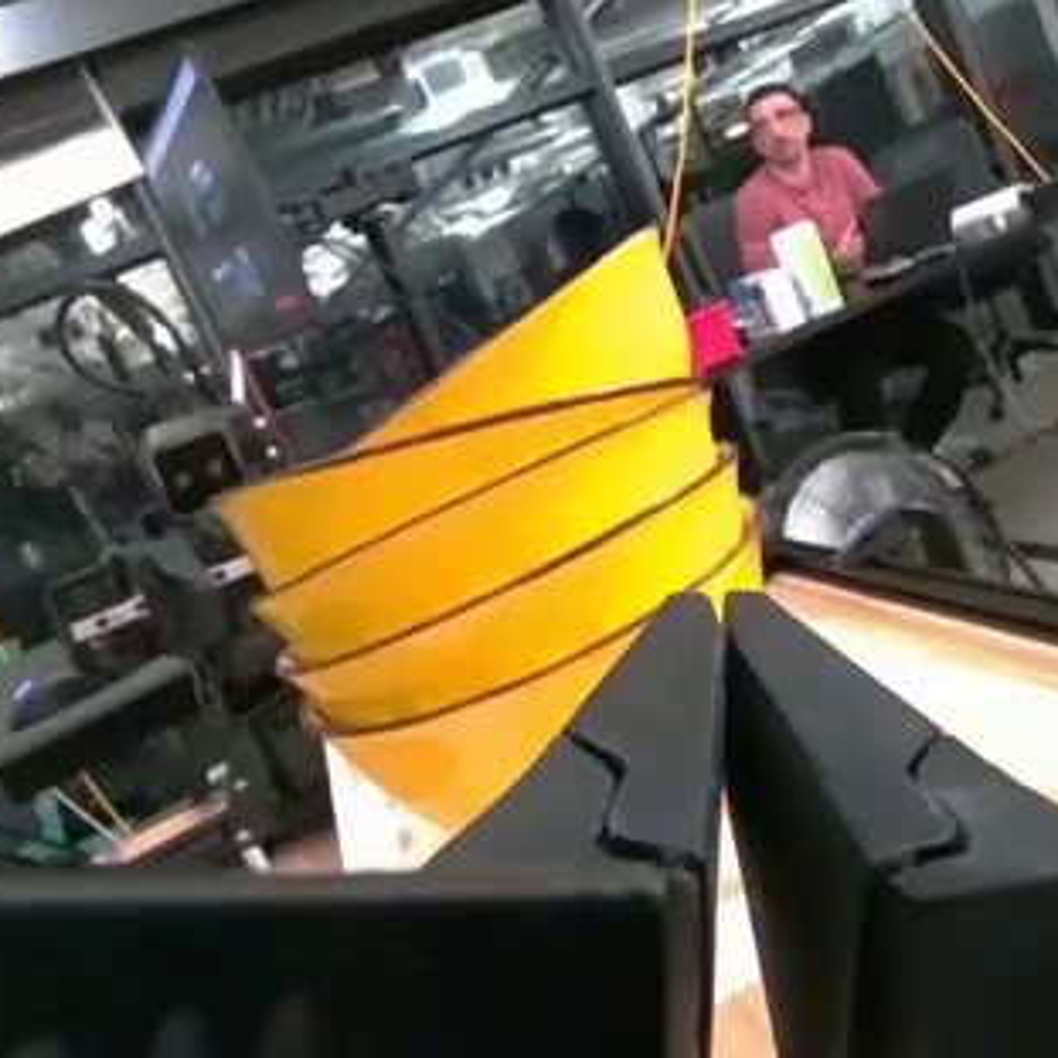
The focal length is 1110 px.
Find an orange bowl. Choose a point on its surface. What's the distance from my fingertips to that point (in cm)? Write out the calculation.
Where the fingertips would meet: at (733, 632), depth ≈ 10.9 cm
Orange bowl: at (583, 597), depth ≈ 22.1 cm
Forward = object depth - fingertip depth = 22.1 - 10.9 = 11.2 cm
Right of the fingertips ≈ -1.9 cm
Down from the fingertips ≈ 1.2 cm
Distance = √(forward² + right² + down²) = √(11.2² + (-1.9)² + 1.2²) = 11.4 cm
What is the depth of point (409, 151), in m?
3.70
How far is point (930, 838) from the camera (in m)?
0.06
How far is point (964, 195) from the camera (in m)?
3.25
